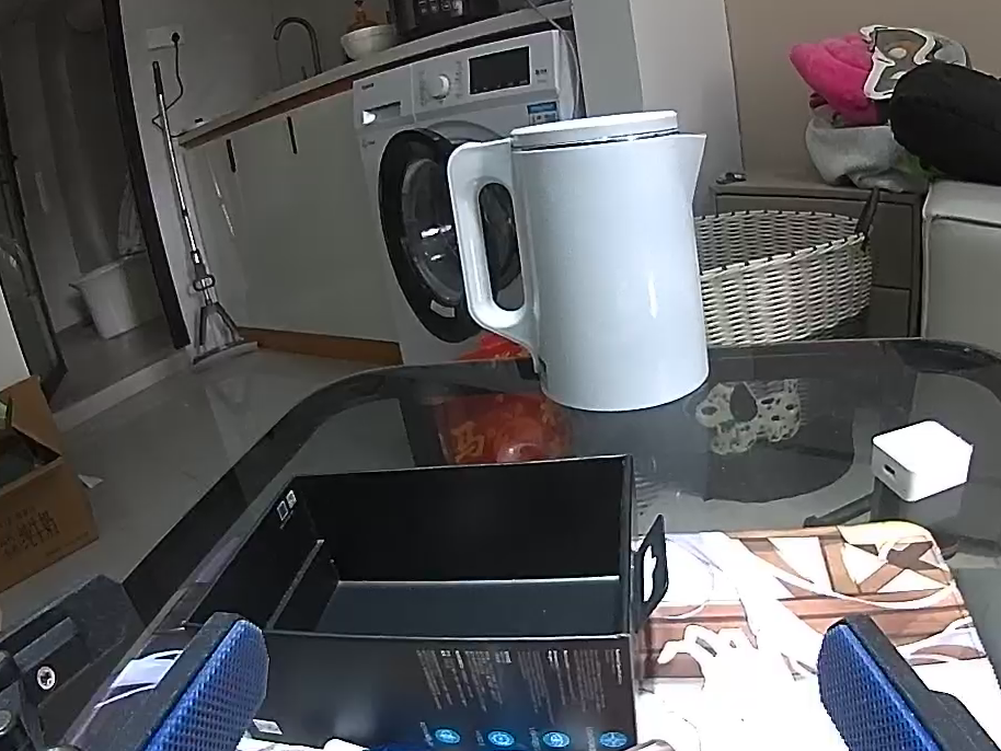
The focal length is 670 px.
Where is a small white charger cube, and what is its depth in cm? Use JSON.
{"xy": [922, 459], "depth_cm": 35.7}
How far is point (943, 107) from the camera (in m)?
0.821
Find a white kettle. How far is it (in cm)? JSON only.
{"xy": [611, 321], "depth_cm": 49.6}
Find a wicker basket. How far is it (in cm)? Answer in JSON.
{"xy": [782, 276], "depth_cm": 91.8}
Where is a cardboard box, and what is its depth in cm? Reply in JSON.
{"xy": [33, 523], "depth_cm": 116.1}
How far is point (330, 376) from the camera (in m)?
1.982
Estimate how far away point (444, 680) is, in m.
0.222
